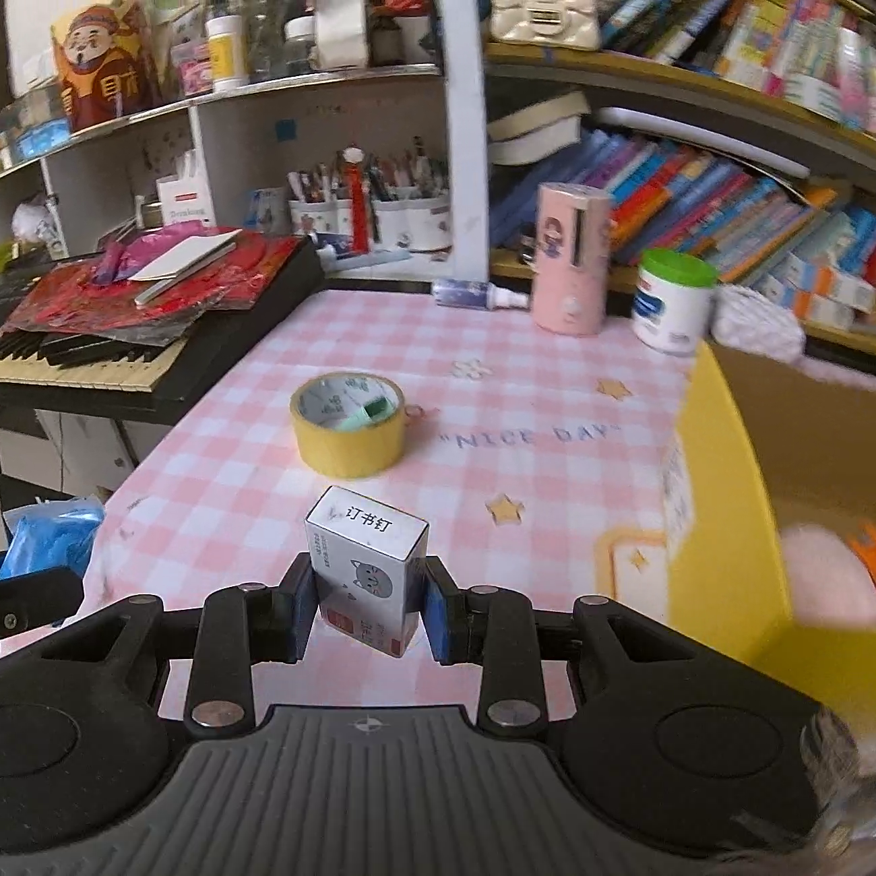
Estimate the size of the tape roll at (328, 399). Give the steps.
True size ≈ 8.0 cm
Edges: (293, 425), (404, 425)
Apparent size = 404 - 293 = 111 px
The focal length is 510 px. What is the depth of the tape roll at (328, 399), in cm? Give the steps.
Depth = focal length * true size / apparent size = 510 * 8.0 / 111 = 36.8 cm
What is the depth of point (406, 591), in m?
0.113
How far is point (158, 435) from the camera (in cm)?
111.8
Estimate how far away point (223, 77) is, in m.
0.577
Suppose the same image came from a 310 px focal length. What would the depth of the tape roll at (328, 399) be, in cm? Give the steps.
Depth = focal length * true size / apparent size = 310 * 8.0 / 111 = 22.3 cm
